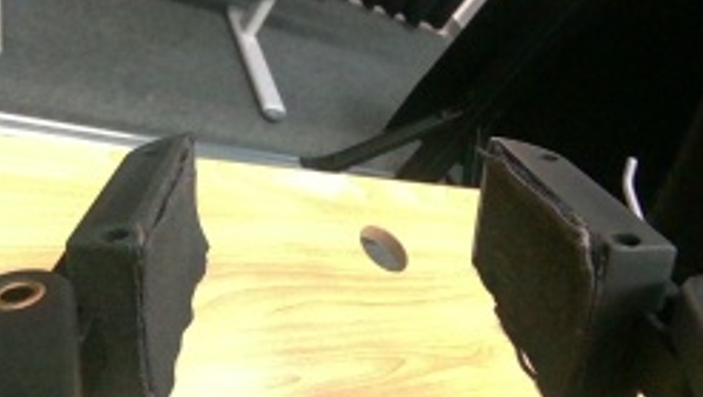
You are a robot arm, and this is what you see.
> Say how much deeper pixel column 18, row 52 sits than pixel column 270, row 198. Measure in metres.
0.79 m.
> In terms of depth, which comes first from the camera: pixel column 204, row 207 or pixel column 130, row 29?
Pixel column 204, row 207.
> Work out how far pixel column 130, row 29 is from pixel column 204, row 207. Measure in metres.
1.30 m.
